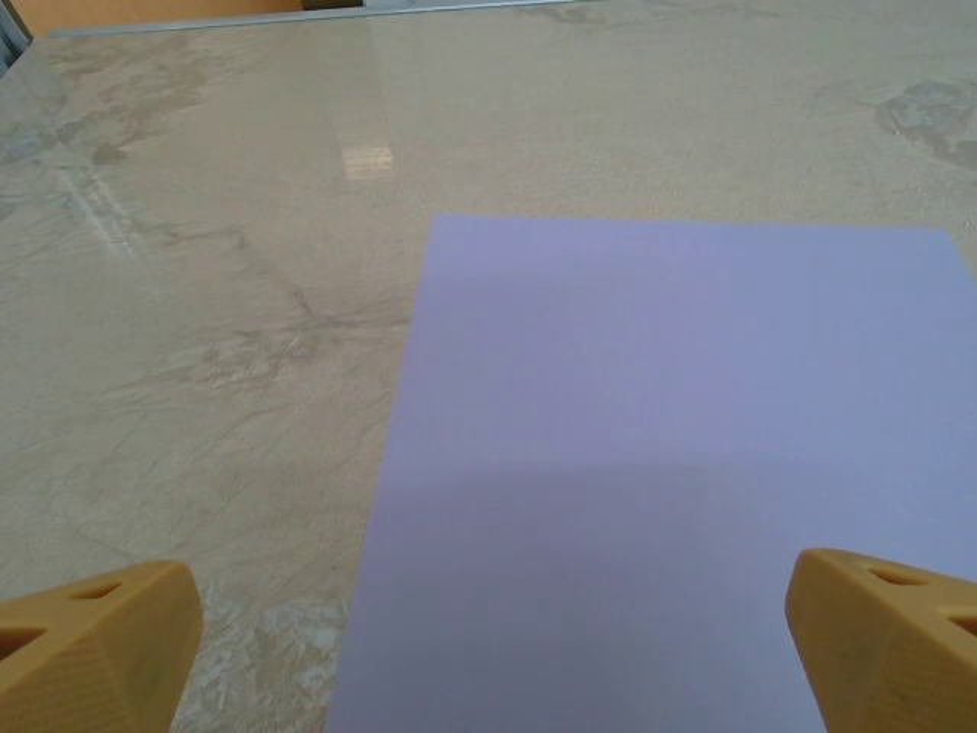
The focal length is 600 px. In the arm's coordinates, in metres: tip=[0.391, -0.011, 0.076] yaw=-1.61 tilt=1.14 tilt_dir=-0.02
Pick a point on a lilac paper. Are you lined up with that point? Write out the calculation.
Lilac paper: at (643, 411)
Spot straight below the gripper: (497, 668)
Gap right in the picture ≈ 0.045 m
Gap up in the picture ≈ 0.071 m
Picture right, in the arm's axes = (cos(yaw), sin(yaw)) = (cos(-1.61), sin(-1.61)) = (-0.039, -0.999)
Picture up, in the arm's axes = (-sin(yaw), cos(yaw)) = (0.999, -0.039)
Move = gap right · picture right + gap up · picture up = 0.045 · (-0.039, -0.999) + 0.071 · (0.999, -0.039) = (0.069, -0.048) m
New position = tip + move = (0.391, -0.011) + (0.069, -0.048) = (0.460, -0.059) m
Length of the move = √(0.069² + (-0.048)²) = 0.084 m
Lined up (within 0.02 m)? 0.084 ≥ 0.02, so no
